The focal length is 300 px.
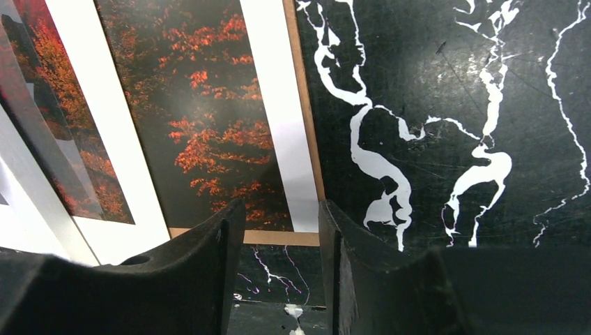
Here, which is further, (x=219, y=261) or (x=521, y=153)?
(x=521, y=153)

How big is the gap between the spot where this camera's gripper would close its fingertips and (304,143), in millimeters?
34

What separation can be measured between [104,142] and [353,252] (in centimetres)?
15.3

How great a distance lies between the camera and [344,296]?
7.7 centimetres

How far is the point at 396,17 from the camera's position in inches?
4.15

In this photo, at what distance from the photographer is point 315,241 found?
168 millimetres

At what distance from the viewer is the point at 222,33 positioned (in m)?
0.121

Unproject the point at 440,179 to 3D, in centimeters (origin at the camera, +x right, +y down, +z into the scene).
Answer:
(6.4, 0.4, 13.3)

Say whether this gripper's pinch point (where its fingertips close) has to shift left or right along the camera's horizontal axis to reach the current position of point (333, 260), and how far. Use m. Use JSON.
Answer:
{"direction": "right", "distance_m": 0.019}

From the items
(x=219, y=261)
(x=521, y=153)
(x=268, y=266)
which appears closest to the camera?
(x=219, y=261)

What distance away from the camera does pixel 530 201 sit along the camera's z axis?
0.422 feet

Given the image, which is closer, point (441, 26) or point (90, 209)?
point (441, 26)

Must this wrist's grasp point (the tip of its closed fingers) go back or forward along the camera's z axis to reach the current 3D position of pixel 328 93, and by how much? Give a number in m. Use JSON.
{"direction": "back", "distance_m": 0.024}

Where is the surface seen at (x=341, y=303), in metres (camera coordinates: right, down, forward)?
(0.012, 0.036, 0.082)

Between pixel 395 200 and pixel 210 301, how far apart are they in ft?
0.311

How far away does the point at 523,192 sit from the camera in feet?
0.417

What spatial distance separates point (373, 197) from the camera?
0.146 meters

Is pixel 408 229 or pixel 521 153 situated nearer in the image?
pixel 521 153

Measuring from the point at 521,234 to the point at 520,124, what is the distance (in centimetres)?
5.6

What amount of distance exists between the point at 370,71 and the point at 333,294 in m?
0.082

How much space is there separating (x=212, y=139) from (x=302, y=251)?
0.267 ft

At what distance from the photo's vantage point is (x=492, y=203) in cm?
13.3

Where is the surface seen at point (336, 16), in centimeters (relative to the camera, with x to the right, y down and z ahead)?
(1.5, -5.6, 10.9)

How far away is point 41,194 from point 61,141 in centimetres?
4.3

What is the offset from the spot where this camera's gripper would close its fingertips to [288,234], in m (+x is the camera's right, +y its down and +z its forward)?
(0.003, 0.018, 0.020)

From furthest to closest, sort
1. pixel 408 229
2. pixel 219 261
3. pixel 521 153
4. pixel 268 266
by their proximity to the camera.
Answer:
pixel 268 266, pixel 408 229, pixel 521 153, pixel 219 261

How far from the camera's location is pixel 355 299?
6.5 cm
